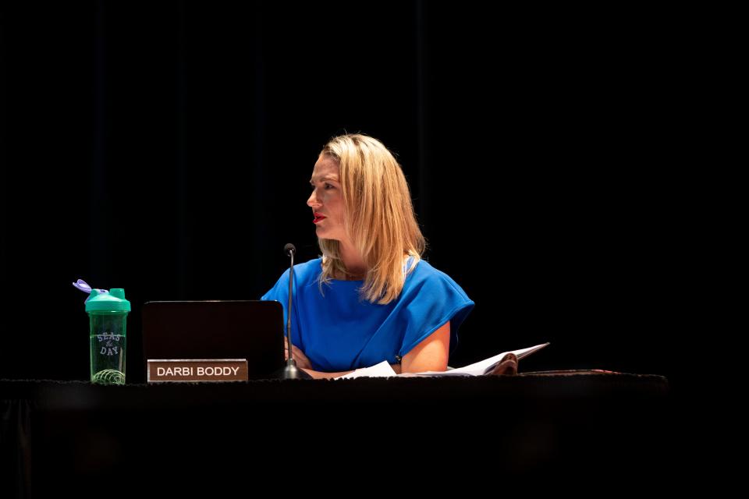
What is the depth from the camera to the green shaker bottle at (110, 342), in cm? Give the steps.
Edges: (107, 289), (107, 384)
Physical size across the line of sight ≈ 22.5 cm
Apparent size = 384 − 289 = 95 px
Focal length ≈ 4060 px
Distance = focal length × physical size / apparent size = 4060 × 22.5 / 95 = 961.6 cm
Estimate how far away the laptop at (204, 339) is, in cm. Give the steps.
Edges: (141, 339), (284, 338)
Physical size across the line of sight ≈ 33.9 cm
Apparent size = √((284 − 141)² + (339 − 338)²) = 143 px
Distance = focal length × physical size / apparent size = 4060 × 33.9 / 143 = 962.5 cm
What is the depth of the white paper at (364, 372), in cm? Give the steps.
Edges: (338, 377), (397, 375)
Physical size across the line of sight ≈ 14.3 cm
Apparent size = √((397 − 338)² + (377 − 375)²) = 59 px
Distance = focal length × physical size / apparent size = 4060 × 14.3 / 59 = 984.0 cm
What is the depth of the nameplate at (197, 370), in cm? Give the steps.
Edges: (147, 371), (248, 370)
Physical size across the line of sight ≈ 24.0 cm
Apparent size = √((248 − 147)² + (371 − 370)²) = 101 px
Distance = focal length × physical size / apparent size = 4060 × 24.0 / 101 = 964.8 cm
